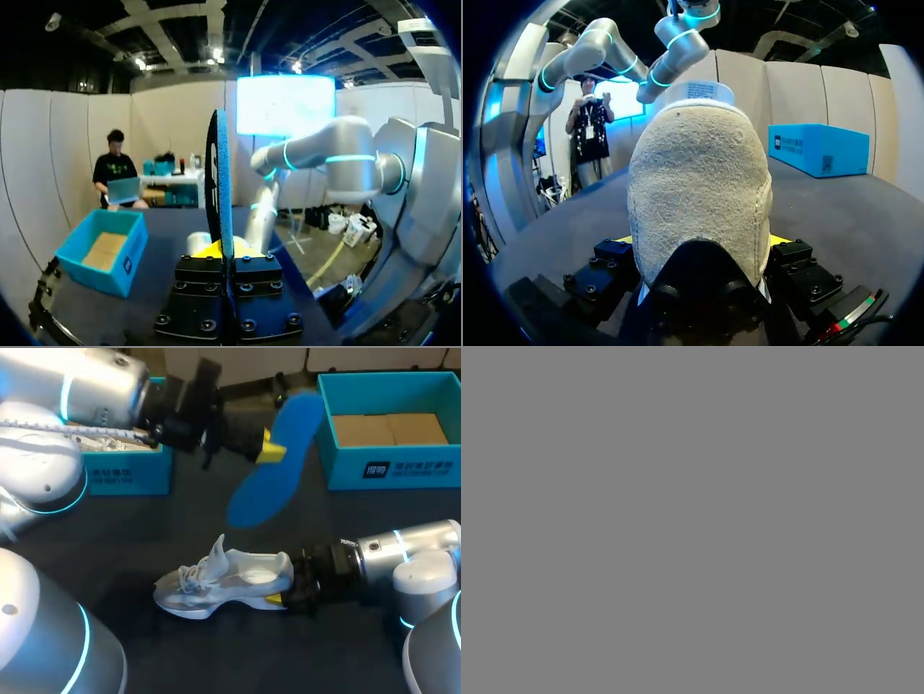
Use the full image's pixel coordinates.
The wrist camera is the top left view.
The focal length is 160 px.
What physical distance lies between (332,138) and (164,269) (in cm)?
68.8

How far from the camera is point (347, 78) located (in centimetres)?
340.2

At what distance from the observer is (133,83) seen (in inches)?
181.28

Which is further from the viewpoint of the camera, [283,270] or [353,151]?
[283,270]

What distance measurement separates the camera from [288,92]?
138.1 centimetres

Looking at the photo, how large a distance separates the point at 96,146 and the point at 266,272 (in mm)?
2695

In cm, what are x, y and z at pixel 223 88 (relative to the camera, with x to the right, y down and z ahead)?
(-8.8, -115.7, 203.4)

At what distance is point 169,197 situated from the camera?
71.87 inches

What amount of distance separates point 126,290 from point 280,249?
659mm

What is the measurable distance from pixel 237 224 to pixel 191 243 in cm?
43.7

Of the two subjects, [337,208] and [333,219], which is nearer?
[333,219]

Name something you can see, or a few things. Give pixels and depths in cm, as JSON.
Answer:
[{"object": "shoebox", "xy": [103, 251], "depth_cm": 51.4}]

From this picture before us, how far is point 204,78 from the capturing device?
4.63 meters

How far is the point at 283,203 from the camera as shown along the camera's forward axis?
94.97 inches

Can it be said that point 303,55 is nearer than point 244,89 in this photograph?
No

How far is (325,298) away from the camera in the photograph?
2.234ft

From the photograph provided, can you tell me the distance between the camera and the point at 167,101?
215.8 cm

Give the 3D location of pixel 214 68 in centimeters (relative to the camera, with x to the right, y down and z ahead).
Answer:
(-50.1, -336.3, 447.9)
